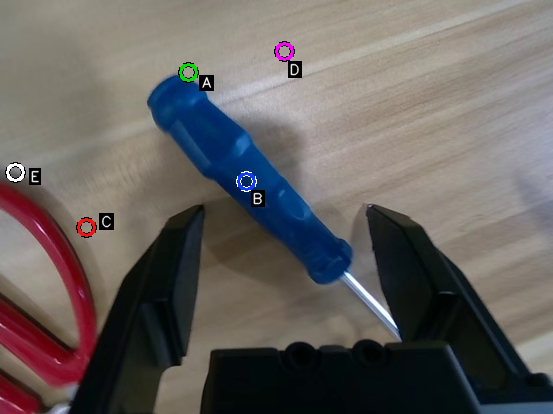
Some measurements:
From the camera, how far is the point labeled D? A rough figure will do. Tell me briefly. It's roughly 115 mm from the lens.
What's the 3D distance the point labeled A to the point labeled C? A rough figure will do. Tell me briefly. Best guess: 64 mm.
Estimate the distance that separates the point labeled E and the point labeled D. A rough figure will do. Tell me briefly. roughly 98 mm
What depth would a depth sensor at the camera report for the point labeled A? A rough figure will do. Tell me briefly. The camera is 113 mm from the point labeled A.
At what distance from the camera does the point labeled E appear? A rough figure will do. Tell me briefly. Somewhere near 112 mm.
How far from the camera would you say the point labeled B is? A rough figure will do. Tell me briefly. The camera is 103 mm from the point labeled B.
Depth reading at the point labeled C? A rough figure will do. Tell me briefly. It's about 119 mm away.
